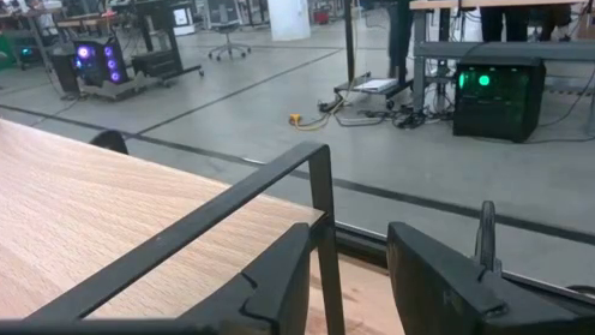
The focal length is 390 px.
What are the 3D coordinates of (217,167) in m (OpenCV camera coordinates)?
(-0.512, 0.000, 2.532)

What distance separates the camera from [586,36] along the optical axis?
2245 millimetres

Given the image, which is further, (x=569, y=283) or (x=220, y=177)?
(x=220, y=177)

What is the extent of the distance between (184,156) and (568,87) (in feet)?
8.723

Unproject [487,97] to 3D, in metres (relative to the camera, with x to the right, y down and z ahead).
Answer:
(1.184, -0.433, 2.376)

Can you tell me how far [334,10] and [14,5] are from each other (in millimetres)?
4376

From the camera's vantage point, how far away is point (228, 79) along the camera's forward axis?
4545 millimetres

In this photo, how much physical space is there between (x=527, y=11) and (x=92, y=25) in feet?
14.170

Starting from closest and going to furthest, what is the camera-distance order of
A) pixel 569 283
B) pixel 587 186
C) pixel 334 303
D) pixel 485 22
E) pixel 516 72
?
pixel 334 303
pixel 569 283
pixel 587 186
pixel 516 72
pixel 485 22

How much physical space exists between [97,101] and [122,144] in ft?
13.635

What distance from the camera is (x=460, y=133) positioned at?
2538 mm

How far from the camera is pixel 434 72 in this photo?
278.3 centimetres

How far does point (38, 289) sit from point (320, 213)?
11.2cm

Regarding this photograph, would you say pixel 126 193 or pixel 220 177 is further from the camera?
pixel 220 177

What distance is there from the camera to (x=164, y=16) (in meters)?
4.504

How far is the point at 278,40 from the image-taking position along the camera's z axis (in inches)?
223.33

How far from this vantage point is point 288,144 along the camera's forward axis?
8.996 ft

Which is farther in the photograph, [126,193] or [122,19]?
[122,19]

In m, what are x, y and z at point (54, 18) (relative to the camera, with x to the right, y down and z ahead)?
(-3.103, -1.902, 5.048)

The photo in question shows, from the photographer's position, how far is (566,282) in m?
1.339

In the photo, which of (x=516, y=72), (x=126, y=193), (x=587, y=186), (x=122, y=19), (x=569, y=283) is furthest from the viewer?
(x=122, y=19)

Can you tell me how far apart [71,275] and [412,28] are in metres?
3.222

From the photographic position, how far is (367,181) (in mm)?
2149
